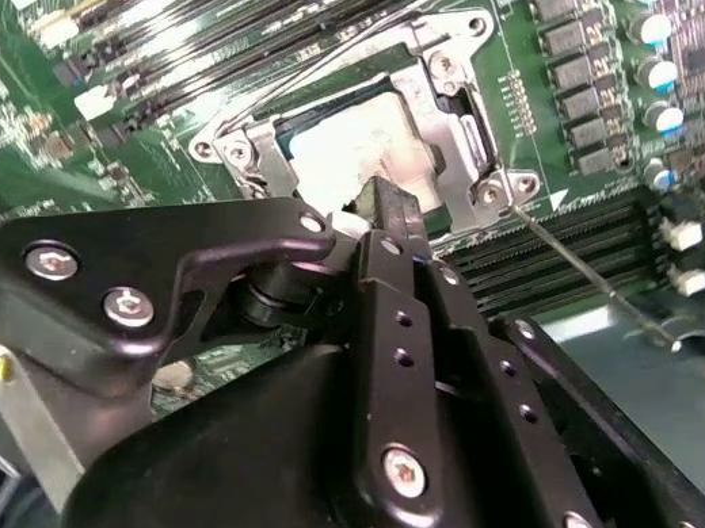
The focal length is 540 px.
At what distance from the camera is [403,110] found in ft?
0.527

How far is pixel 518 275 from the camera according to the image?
0.202 meters

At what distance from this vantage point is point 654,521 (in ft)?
0.281

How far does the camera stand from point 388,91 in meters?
0.159

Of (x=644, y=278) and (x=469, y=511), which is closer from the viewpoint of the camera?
(x=469, y=511)

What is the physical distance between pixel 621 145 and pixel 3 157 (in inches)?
8.25

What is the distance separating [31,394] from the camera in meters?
0.069

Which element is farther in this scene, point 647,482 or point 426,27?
point 426,27

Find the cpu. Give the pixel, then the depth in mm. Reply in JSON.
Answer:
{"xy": [345, 146], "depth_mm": 168}

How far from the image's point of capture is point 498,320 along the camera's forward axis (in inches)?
4.91

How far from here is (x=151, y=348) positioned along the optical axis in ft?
0.232

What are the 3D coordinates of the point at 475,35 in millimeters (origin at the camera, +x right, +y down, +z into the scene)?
(36, -68, 157)

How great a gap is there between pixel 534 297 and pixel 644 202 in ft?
0.172

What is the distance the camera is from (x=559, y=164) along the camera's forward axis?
18.0 cm

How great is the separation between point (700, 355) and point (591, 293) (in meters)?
0.040

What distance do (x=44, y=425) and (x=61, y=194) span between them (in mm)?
144

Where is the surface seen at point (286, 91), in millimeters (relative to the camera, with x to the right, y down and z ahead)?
(-20, -54, 165)

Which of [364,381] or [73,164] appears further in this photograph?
[73,164]
